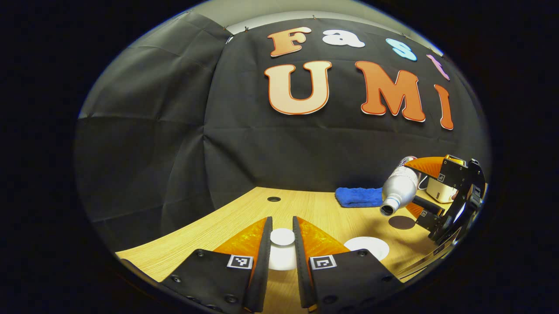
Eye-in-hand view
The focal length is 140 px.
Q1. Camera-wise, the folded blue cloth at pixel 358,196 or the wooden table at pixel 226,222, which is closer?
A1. The wooden table

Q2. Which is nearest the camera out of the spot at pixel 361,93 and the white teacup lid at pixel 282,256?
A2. The white teacup lid at pixel 282,256

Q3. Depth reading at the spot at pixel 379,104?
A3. About 0.443 m

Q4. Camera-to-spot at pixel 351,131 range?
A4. About 0.531 m

